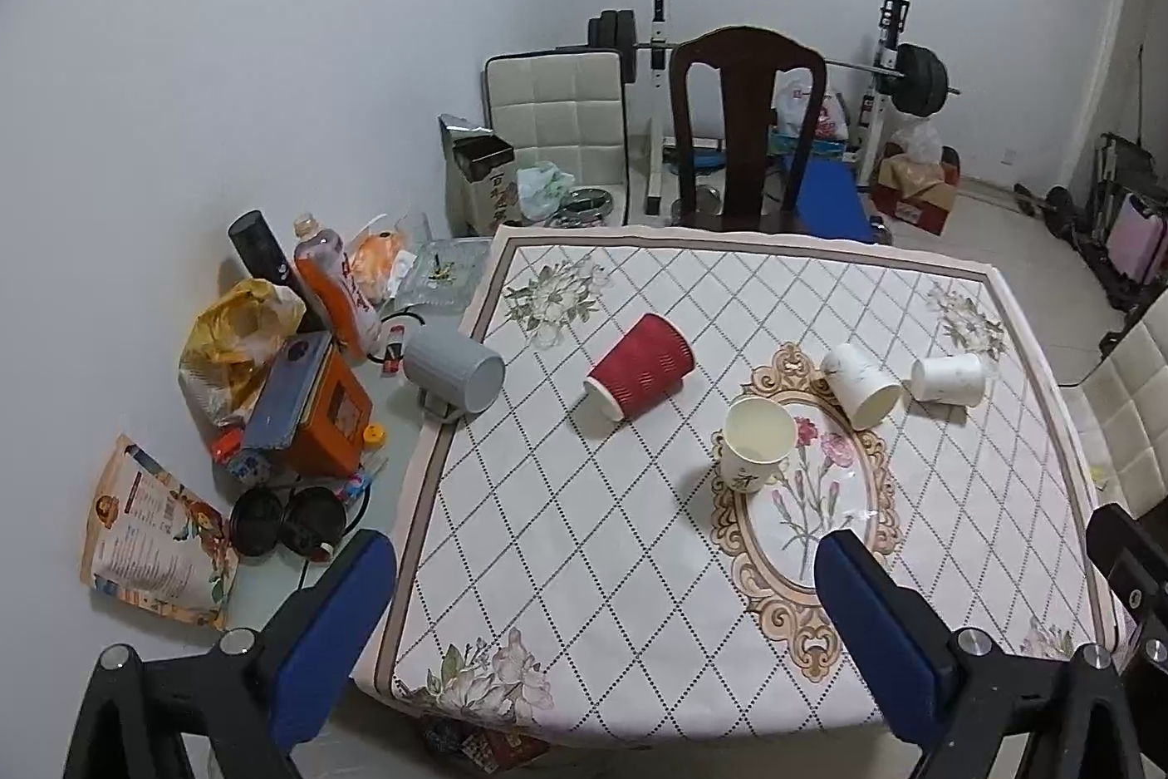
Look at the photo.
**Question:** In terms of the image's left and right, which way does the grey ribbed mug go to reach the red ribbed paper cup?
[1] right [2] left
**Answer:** 1

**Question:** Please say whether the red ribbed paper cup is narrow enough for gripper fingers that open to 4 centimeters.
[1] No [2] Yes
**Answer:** 1

